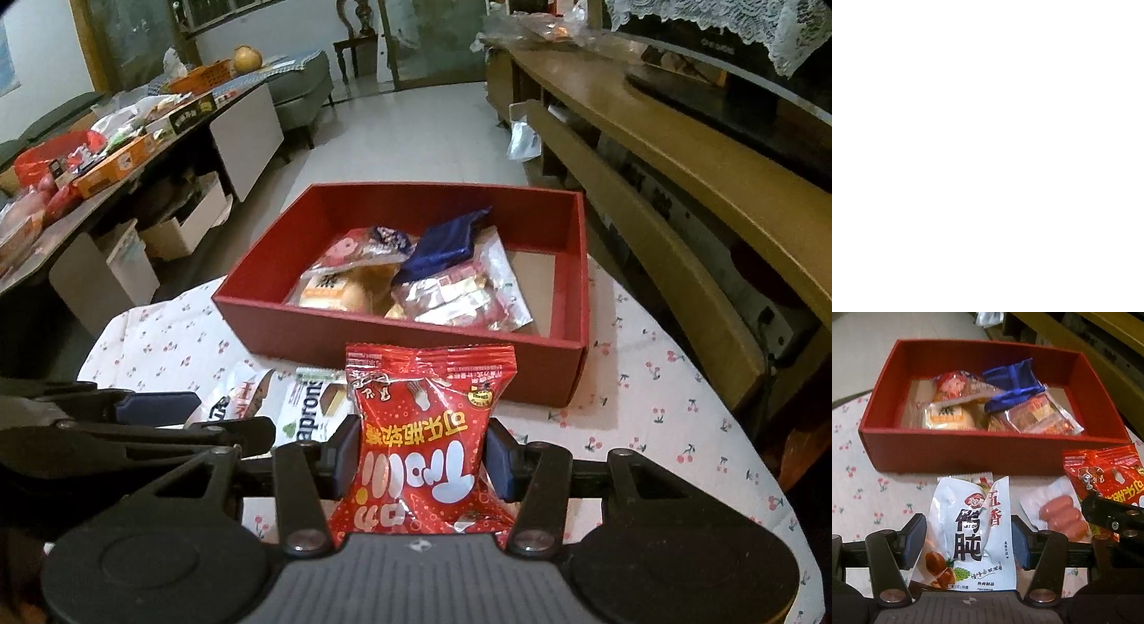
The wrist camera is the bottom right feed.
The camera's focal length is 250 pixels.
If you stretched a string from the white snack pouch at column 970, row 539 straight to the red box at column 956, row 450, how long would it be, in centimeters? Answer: 12.0 centimeters
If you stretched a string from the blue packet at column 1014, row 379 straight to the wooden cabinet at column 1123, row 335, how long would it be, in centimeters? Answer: 21.2 centimeters
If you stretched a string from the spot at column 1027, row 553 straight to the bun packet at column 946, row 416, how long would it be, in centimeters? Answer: 19.8 centimeters
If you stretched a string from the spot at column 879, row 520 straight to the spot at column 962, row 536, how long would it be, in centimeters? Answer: 13.6 centimeters
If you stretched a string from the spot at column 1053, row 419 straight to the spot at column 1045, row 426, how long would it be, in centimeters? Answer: 1.4 centimeters
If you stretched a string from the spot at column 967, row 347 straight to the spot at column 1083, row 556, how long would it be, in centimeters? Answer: 33.0 centimeters
